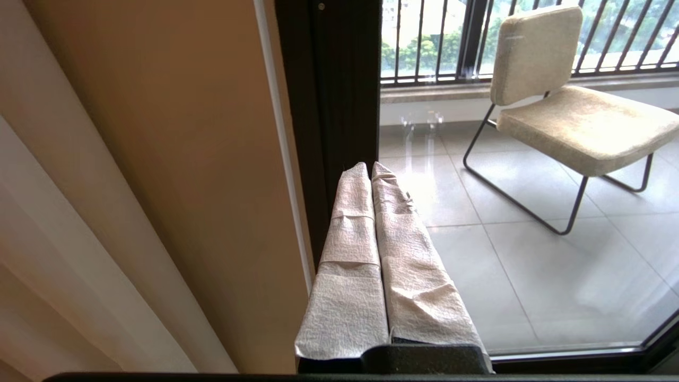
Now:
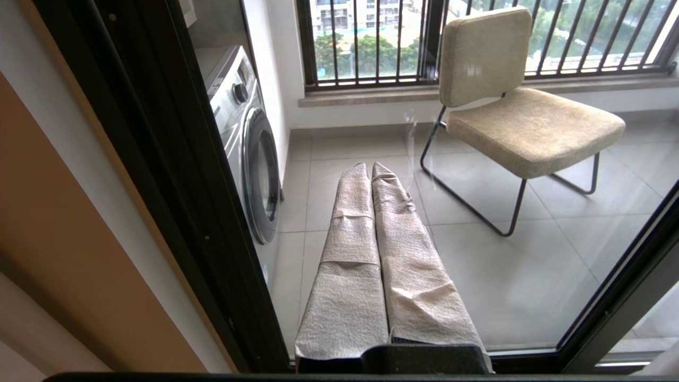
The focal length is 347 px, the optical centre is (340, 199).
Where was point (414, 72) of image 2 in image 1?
[452, 71]
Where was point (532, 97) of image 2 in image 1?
[580, 95]
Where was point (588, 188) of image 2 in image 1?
[637, 185]
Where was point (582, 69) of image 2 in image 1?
[621, 67]
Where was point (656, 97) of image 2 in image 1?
out of view
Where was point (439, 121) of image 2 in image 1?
[486, 119]
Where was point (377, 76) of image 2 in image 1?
[417, 75]
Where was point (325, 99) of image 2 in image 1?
hidden
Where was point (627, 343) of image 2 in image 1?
out of view
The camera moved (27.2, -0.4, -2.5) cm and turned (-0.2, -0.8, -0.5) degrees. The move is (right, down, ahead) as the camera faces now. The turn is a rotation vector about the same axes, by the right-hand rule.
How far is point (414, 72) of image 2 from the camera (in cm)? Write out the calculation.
In image 1: (452, 71)
Lens distortion: small
With the camera's turn undone = (452, 71) rotated by (0.2, 0.8, 0.5) degrees = (459, 70)
Disparity in x = 459 − 414 = 45 px
Pixels from centre = 459 − 340 = 119 px
Depth = (focal length × move right − pixels from centre × move ahead) ÷ disparity = (347 × 27.2 − 119 × (-2.5)) ÷ 45 = (9438.4 − (-297.5)) ÷ 45 = 9735.9 ÷ 45 = 216.4 cm
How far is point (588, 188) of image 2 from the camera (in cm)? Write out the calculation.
In image 1: (637, 185)
Lens distortion: small
With the camera's turn undone = (637, 185) rotated by (0.2, 0.8, 0.5) degrees = (646, 186)
Disparity in x = 646 − 588 = 58 px
Pixels from centre = 646 − 340 = 306 px
Depth = (focal length × move right − pixels from centre × move ahead) ÷ disparity = (347 × 27.2 − 306 × (-2.5)) ÷ 58 = (9438.4 − (-765)) ÷ 58 = 10203.4 ÷ 58 = 175.9 cm
